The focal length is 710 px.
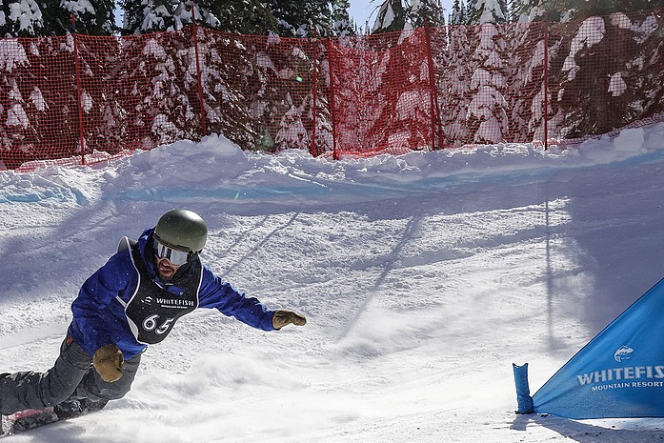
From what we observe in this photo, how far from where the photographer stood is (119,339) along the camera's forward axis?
15.4 feet

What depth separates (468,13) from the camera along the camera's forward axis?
146 feet

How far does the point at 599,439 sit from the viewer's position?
4.41 metres

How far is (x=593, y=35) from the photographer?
1566 centimetres

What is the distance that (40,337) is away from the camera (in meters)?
7.16

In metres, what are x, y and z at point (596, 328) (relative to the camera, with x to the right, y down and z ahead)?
(2.74, 1.11, 7.47)

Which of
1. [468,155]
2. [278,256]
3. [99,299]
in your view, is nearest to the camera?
[99,299]

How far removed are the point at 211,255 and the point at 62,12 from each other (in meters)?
15.3

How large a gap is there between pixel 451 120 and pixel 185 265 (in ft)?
49.9

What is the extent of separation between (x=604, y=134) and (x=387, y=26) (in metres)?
18.7

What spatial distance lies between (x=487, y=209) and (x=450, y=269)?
7.67 feet

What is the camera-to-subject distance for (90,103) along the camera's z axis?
637 inches

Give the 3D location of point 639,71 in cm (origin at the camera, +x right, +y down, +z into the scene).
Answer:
(626, -302, 1514)

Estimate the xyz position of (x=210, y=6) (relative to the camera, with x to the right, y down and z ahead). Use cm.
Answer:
(-343, -599, 2028)

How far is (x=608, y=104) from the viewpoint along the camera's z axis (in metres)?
15.2

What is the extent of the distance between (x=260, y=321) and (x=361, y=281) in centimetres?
420

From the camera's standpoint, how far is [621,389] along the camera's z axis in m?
4.74

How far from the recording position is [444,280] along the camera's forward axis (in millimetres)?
9079

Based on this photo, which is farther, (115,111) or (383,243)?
(115,111)

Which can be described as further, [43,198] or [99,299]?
[43,198]

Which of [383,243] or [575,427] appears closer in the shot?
[575,427]

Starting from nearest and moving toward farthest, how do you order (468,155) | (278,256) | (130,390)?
(130,390), (278,256), (468,155)

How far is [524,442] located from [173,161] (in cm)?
913
